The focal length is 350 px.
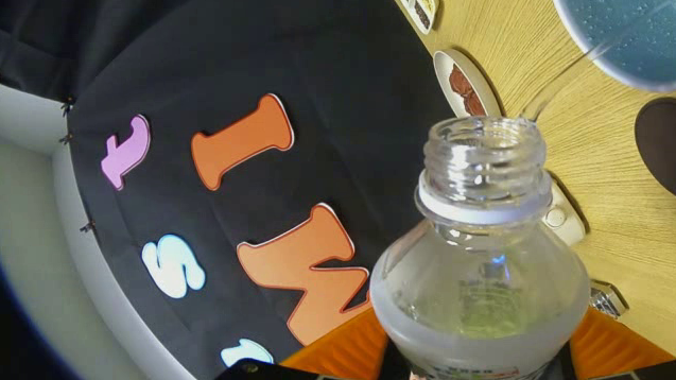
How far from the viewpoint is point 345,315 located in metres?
0.73

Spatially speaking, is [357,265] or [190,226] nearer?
[357,265]

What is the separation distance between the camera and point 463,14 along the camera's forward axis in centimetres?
36.3

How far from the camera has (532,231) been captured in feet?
0.26

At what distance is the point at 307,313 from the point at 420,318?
2.404ft

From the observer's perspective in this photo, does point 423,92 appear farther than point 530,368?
Yes

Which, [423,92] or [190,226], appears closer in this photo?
[423,92]

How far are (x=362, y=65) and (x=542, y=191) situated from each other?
2.358 ft

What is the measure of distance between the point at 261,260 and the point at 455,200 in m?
0.75

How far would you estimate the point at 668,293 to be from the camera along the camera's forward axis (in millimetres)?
239

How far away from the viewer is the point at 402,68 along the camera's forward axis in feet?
2.30

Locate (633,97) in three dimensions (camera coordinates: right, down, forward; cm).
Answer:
(20.5, -7.5, 17.2)

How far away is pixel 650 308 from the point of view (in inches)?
11.47

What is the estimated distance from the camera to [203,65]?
839 millimetres

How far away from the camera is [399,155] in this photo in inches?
27.56

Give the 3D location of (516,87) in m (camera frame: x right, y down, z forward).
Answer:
(0.202, -0.138, 0.348)

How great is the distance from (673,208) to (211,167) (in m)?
0.86

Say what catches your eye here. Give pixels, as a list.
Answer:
- clear plastic bottle [481,274]
